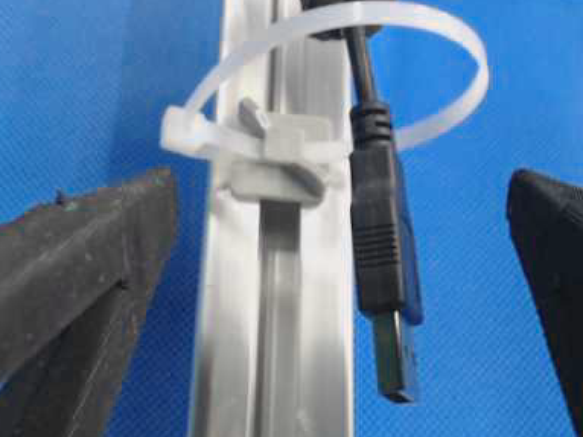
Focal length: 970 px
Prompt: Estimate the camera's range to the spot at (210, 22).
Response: Looks like 24.9 cm.

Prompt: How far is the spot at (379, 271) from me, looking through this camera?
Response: About 14.7 cm.

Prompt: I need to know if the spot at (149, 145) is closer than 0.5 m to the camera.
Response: yep

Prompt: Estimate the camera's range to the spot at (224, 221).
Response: Somewhere near 19.1 cm.

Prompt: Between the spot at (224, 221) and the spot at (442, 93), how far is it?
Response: 8.4 cm or so.

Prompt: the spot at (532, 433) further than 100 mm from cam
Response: yep

